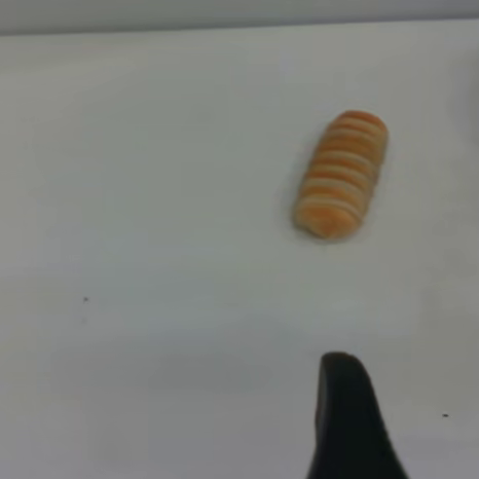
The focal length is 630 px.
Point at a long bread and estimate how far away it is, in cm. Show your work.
Position in the image: (340, 175)
Endpoints: (308, 163), (375, 186)
Size in pixels = sqrt((375 - 308)^2 + (186 - 163)^2) = 71 px
True size ≈ 6.4 cm
Depth = focal length * true size / size in pixels = 630 * 6.4 / 71 = 56.8 cm
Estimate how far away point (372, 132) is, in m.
0.599
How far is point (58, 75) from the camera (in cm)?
68.9
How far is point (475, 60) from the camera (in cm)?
70.6
